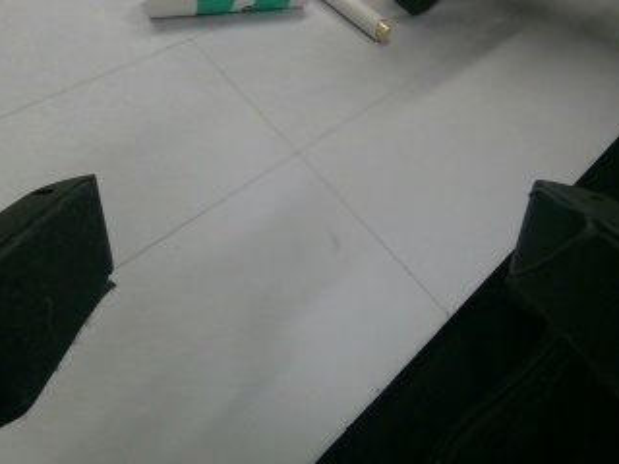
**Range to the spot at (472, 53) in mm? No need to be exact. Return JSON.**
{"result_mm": 286}

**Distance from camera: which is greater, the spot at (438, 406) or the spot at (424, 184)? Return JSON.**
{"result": "spot at (424, 184)"}

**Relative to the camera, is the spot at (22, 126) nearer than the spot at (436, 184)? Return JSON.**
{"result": true}

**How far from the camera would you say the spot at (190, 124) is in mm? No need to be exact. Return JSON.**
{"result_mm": 206}

